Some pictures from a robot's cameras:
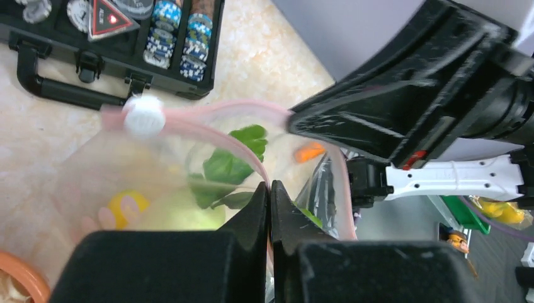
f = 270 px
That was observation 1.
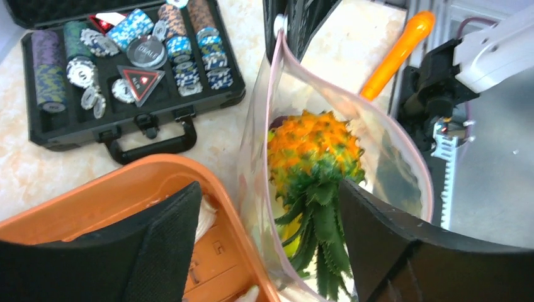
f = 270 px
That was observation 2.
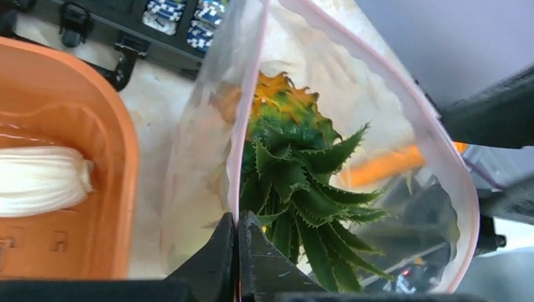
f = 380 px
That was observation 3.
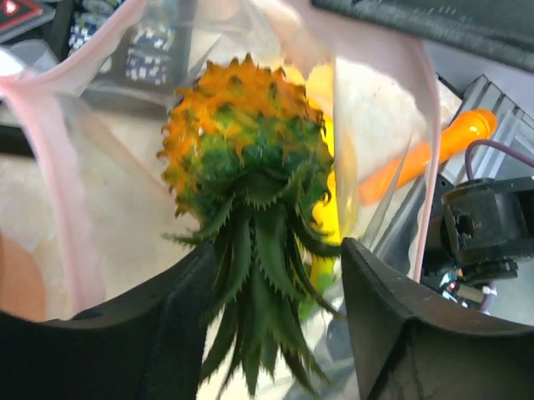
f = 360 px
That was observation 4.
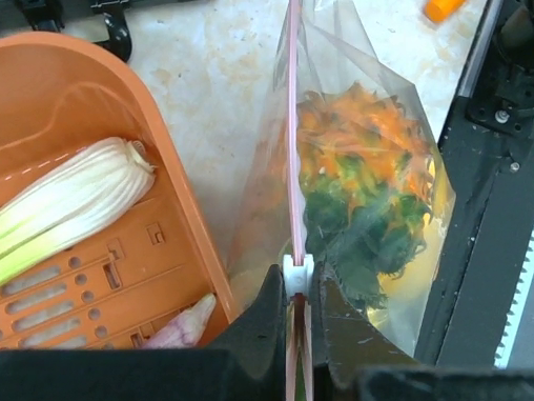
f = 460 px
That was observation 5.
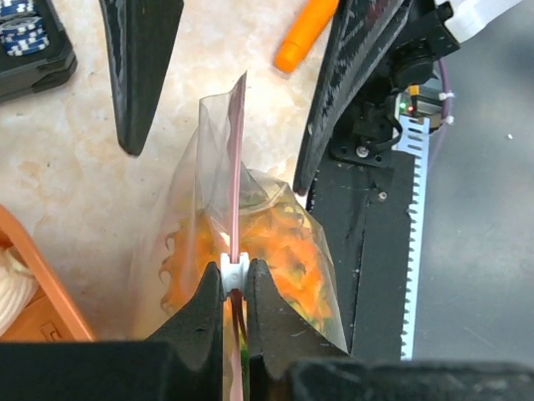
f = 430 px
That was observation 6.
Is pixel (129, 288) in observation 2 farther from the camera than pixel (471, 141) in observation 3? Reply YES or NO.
NO

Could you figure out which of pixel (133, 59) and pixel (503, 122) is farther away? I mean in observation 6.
pixel (503, 122)

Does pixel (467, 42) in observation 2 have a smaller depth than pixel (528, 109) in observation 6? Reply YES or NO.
YES

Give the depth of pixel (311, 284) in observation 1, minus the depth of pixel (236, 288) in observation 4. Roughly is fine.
-5 in

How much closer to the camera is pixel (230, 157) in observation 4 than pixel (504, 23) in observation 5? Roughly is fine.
11 in

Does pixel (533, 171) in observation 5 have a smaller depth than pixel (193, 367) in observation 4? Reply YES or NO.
NO

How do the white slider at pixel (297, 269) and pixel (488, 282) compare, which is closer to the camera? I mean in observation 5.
the white slider at pixel (297, 269)

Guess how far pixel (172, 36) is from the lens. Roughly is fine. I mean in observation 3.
roughly 16 in

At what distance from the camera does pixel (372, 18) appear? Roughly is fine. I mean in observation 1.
roughly 24 in

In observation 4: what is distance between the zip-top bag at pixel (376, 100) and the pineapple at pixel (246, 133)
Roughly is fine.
roughly 14 in

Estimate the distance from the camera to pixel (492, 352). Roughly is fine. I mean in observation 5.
roughly 16 in

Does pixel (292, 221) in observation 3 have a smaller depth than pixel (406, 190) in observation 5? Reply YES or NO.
YES

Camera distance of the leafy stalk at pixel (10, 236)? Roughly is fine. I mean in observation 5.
roughly 14 in

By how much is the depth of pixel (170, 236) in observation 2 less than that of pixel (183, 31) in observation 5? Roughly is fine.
14 in

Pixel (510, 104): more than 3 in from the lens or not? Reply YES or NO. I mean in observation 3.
YES

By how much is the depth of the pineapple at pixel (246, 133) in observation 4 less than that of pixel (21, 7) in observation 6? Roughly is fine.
8 in

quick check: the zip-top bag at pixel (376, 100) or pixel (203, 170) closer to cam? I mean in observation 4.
pixel (203, 170)

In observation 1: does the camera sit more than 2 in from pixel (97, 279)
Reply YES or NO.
NO

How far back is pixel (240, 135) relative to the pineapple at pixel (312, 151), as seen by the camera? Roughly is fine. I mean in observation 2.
roughly 9 in

